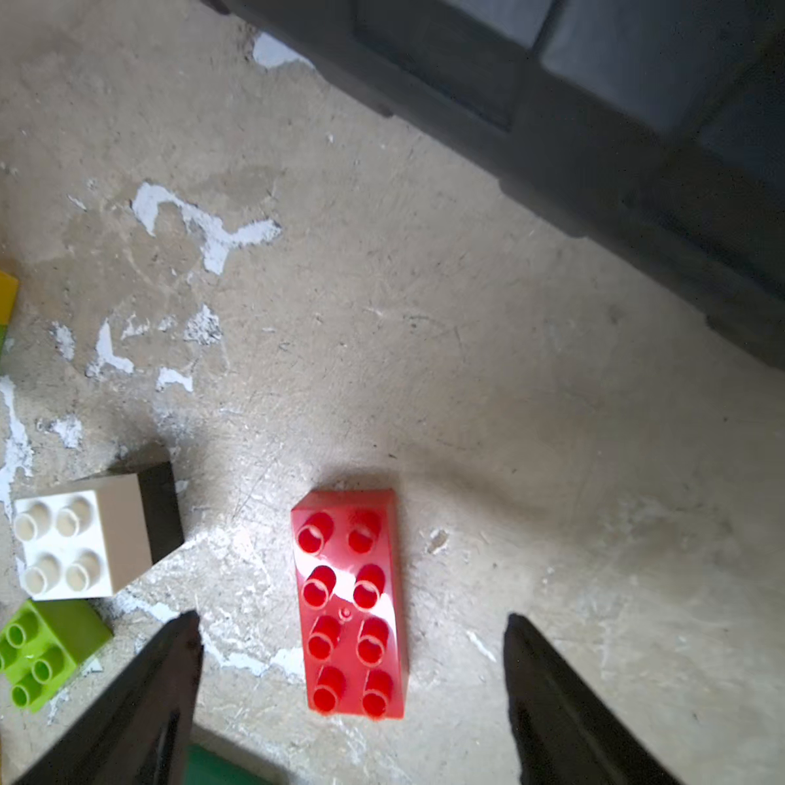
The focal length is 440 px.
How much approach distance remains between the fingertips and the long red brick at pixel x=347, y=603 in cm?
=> About 3.5 centimeters.
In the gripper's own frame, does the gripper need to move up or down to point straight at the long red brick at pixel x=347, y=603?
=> Down.
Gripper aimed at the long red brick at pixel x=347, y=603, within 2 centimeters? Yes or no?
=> No.
